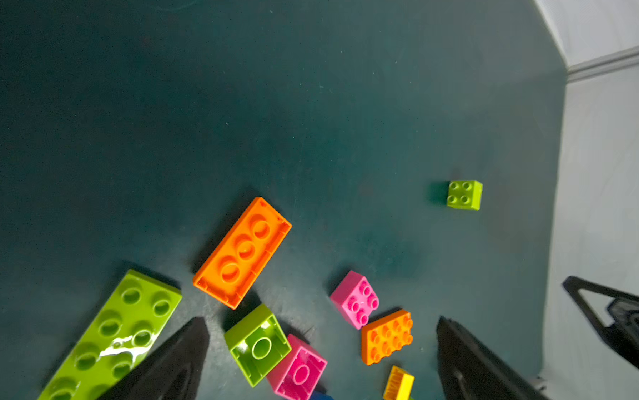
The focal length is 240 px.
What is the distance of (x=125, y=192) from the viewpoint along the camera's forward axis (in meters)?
0.133

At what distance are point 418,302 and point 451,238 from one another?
9.0 cm

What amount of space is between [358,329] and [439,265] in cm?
14.4

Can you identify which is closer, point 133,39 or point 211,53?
point 133,39

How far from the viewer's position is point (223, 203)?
159 mm

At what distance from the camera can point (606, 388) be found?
477 mm

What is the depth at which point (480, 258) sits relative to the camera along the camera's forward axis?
0.344 m

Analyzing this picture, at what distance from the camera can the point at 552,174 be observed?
1.656 ft

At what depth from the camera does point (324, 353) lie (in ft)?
0.673

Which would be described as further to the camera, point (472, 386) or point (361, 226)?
point (361, 226)

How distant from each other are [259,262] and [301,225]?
0.142ft

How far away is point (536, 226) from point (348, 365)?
47.4 cm

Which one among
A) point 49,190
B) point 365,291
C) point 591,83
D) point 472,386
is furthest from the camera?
point 591,83

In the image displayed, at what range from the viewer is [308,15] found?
0.188 meters

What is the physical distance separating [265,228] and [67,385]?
116mm

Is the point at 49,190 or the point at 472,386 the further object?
the point at 49,190

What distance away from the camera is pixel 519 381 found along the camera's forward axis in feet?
0.208

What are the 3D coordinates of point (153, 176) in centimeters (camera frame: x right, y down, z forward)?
(-9.5, -1.3, 13.9)

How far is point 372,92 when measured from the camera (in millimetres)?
225

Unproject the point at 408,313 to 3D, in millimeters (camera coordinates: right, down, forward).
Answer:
(95, 113, 254)

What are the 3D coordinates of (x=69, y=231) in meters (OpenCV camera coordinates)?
(-0.125, 0.015, 0.122)

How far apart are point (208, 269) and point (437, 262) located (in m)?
0.257

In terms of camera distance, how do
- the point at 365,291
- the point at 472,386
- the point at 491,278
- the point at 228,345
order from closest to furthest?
the point at 472,386
the point at 228,345
the point at 365,291
the point at 491,278
